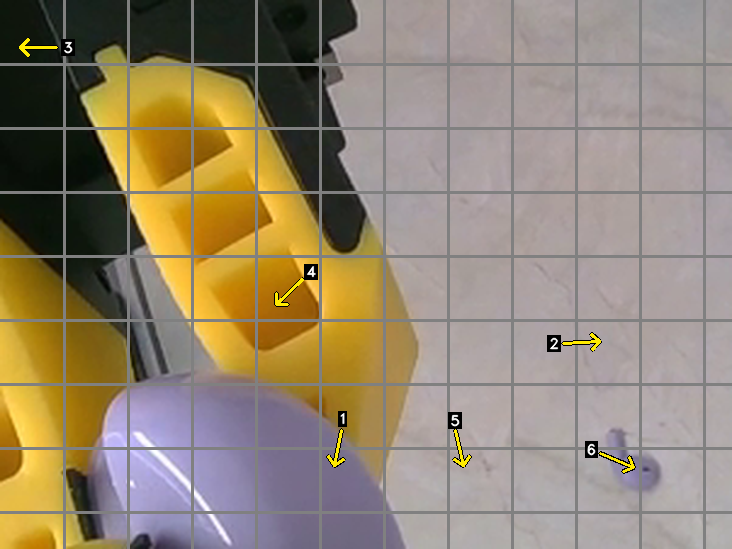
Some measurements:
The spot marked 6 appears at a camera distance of 0.43 m.
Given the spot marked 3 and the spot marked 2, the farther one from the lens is the spot marked 2.
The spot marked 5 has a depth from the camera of 0.48 m.
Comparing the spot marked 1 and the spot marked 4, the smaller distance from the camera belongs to the spot marked 1.
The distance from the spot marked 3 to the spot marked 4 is 0.05 m.
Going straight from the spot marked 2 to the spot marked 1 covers 0.40 m.
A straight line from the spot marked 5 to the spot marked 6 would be 0.09 m long.
